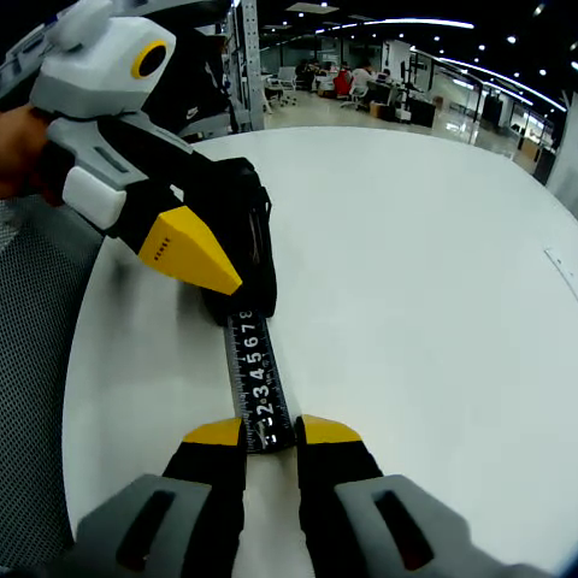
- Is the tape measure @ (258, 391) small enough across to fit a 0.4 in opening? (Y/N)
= N
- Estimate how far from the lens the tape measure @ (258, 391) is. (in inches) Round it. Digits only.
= 5
